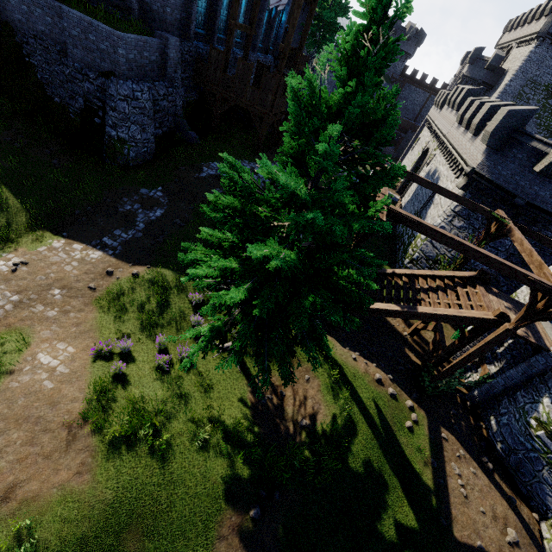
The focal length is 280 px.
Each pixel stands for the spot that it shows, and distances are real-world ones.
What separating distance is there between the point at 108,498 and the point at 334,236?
8555 millimetres

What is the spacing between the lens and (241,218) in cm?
605

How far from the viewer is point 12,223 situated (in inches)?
508

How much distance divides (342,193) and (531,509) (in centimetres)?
1525

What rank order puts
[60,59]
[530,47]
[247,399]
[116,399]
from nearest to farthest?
[116,399], [247,399], [60,59], [530,47]

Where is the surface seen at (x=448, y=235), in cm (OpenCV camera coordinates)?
(539, -128, 861)

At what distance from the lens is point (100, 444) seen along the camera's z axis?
25.1 ft

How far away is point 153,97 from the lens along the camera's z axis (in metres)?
16.3

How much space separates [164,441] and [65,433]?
2639 millimetres

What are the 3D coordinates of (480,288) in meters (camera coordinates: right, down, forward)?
(9.43, 0.58, 12.71)

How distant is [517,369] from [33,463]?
1736cm

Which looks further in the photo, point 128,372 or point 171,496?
point 128,372

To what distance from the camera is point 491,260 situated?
8547 millimetres

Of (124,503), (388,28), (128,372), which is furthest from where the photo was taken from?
(128,372)

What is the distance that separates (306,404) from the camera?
10602mm

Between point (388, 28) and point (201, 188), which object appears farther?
point (201, 188)

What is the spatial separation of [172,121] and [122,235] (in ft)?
32.1

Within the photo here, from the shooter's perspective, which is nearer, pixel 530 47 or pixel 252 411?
pixel 252 411

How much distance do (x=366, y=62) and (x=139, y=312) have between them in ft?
36.5

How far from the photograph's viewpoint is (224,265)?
22.1ft

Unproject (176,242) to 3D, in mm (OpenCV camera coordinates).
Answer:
(-4969, -1656, 13766)

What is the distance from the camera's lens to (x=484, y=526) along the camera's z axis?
9.47 metres

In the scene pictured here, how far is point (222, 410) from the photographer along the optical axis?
9.59 m
